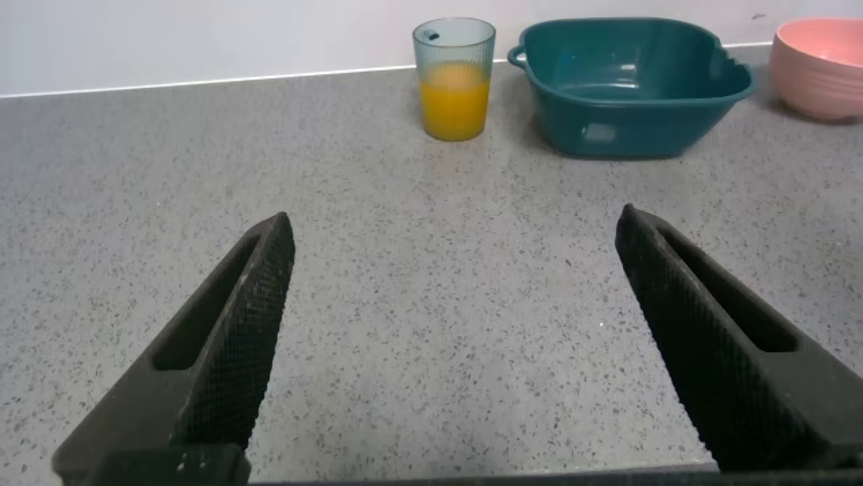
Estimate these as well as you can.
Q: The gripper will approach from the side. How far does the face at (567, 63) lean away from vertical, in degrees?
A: 20°
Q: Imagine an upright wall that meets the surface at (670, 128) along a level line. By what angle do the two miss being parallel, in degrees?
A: 24°
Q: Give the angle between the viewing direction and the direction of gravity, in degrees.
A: 45°
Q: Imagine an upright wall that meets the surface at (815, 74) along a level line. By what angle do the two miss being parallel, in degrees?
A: 19°
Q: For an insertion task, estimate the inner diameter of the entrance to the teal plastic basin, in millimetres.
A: 214 mm
